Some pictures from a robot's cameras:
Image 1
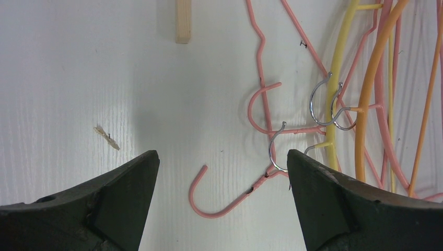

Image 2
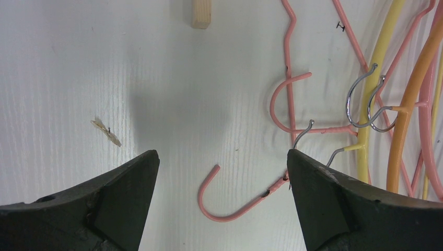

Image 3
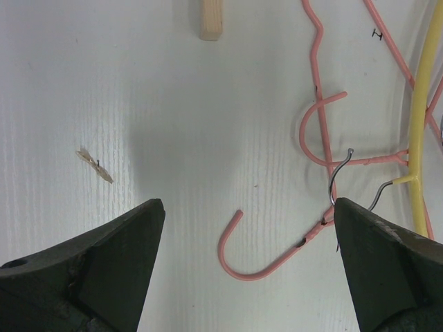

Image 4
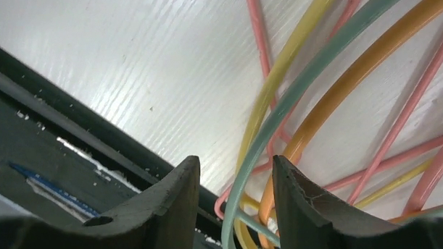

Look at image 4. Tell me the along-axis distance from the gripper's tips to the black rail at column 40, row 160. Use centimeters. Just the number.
5.9
